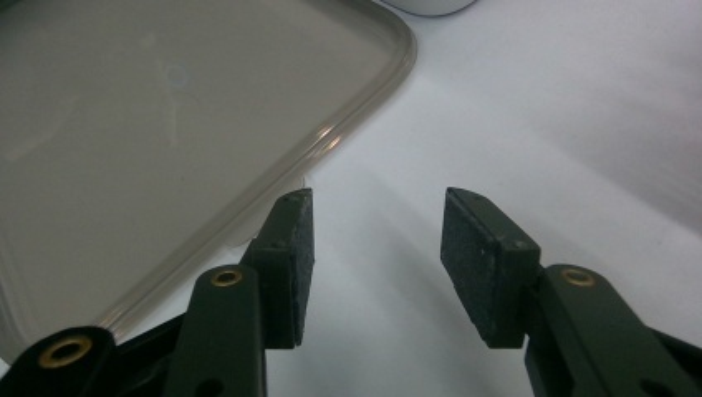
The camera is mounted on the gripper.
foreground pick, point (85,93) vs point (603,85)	Point (603,85)
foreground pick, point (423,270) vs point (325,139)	Point (423,270)
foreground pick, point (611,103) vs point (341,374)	Point (341,374)
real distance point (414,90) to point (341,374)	12.8 cm
